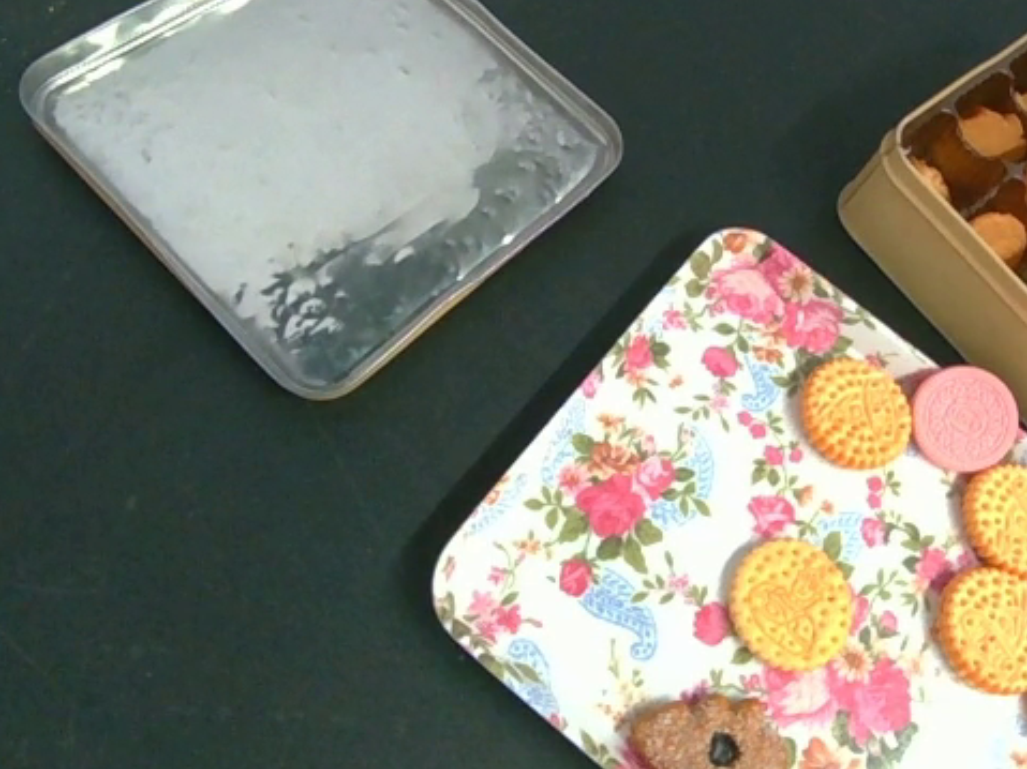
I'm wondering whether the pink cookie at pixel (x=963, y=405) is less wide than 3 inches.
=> yes
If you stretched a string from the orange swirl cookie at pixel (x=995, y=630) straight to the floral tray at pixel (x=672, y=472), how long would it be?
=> My estimate is 5.5 inches.
